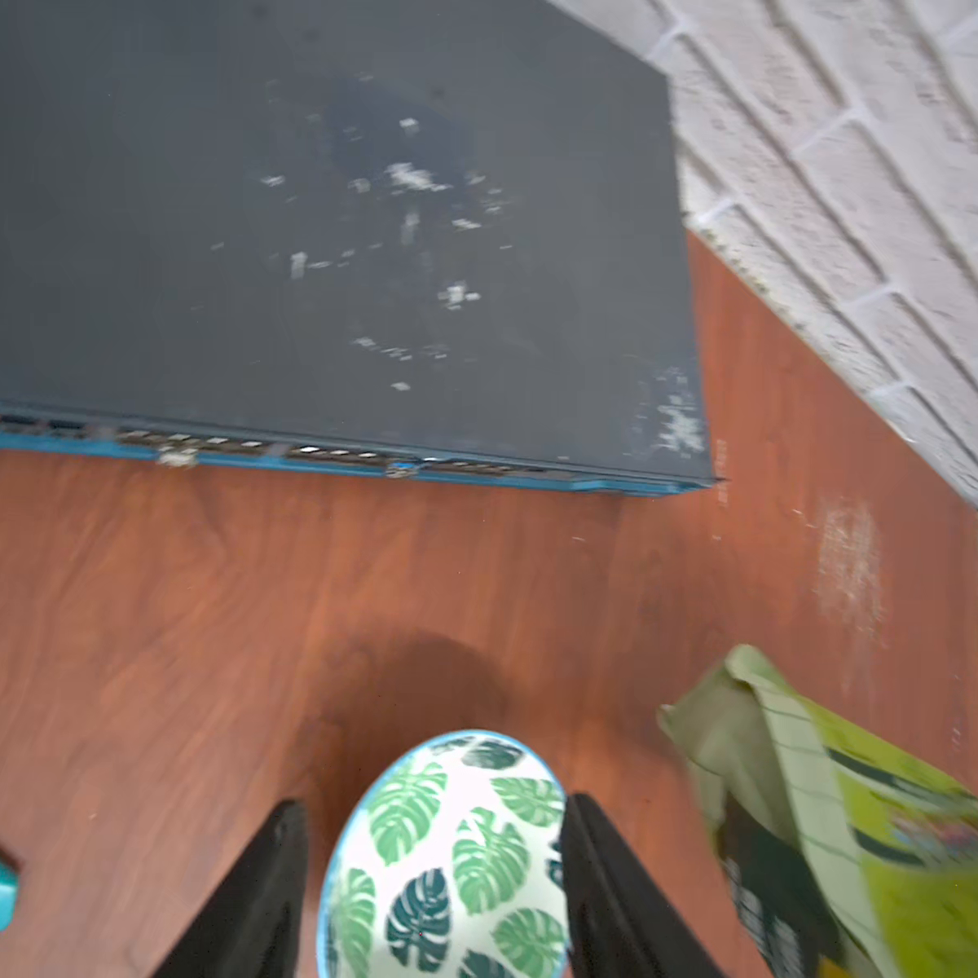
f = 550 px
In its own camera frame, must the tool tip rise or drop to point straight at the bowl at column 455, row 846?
down
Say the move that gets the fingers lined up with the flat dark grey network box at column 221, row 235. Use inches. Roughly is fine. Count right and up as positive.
(-4, 3)
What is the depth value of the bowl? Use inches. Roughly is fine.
11
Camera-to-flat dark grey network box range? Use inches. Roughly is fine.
9
